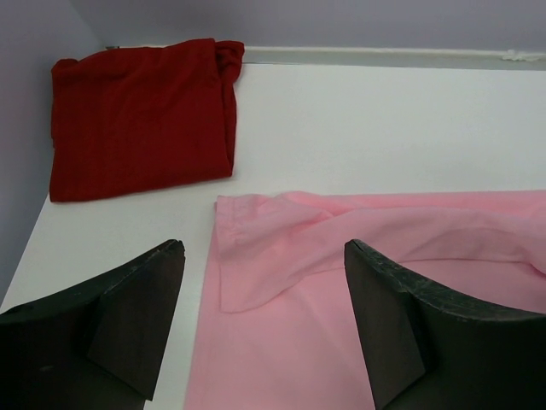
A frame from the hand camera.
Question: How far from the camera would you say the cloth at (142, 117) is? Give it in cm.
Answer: 43

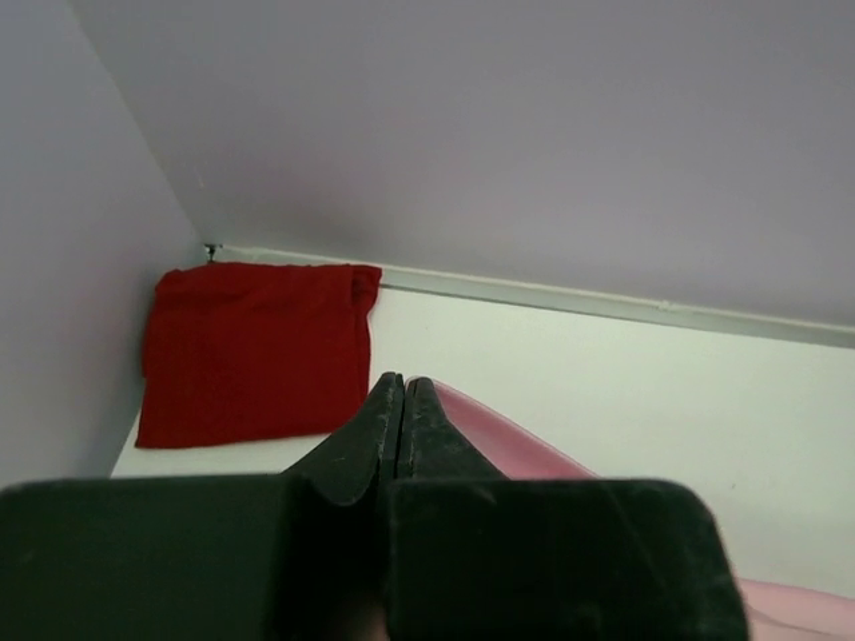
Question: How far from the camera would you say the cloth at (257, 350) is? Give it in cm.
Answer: 58

